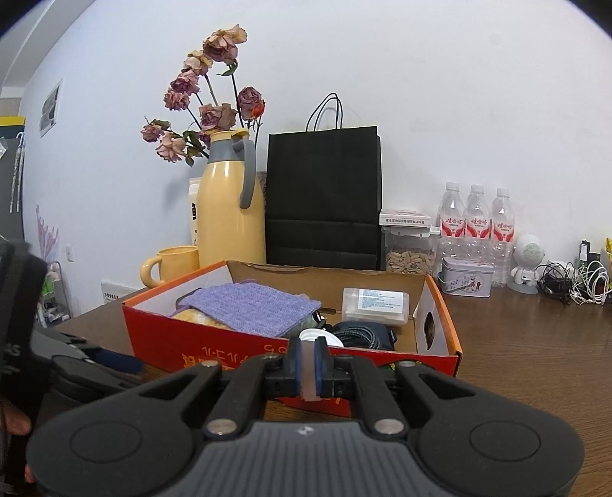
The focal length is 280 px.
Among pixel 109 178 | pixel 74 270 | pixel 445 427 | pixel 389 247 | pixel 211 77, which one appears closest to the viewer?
pixel 445 427

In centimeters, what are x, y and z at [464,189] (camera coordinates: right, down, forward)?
(36.8, -20.3, 57.2)

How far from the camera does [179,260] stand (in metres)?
0.535

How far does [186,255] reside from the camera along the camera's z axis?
1.781 feet

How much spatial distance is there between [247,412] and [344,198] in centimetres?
54.8

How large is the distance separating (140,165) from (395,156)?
0.875 metres

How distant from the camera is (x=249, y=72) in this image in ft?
2.160

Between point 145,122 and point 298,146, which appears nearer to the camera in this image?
point 298,146

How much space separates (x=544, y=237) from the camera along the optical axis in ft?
1.706

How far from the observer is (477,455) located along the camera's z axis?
0.133 feet

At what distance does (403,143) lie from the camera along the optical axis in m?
0.595

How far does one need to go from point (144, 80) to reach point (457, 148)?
1.113 m

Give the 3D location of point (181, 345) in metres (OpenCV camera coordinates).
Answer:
(-0.119, 0.066, 0.246)

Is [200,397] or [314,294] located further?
[314,294]

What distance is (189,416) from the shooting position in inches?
2.41

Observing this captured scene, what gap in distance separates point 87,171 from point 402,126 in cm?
134.0

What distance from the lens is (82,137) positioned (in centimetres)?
96.0

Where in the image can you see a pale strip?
(309, 377)
